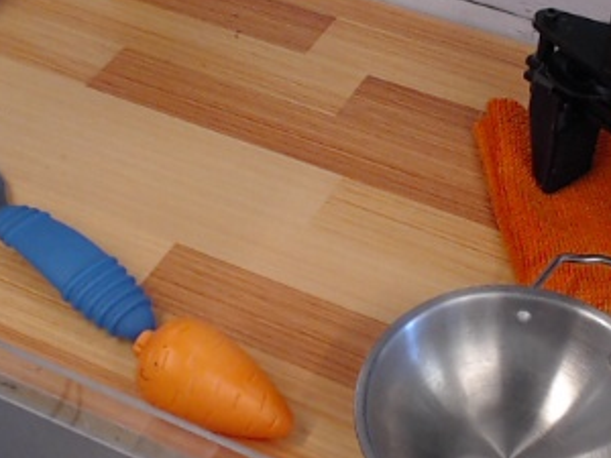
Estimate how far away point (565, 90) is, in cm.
44.8
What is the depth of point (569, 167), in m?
0.478
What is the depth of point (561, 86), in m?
0.448
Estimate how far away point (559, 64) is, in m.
0.451
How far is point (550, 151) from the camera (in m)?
0.463
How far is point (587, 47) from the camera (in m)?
0.437
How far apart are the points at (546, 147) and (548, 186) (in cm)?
1.8
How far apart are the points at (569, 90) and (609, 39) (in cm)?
3.5
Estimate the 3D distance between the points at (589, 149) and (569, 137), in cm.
1.9
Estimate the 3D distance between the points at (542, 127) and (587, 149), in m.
0.029
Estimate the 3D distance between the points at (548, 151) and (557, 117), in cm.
1.8
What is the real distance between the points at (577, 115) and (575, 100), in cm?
0.8
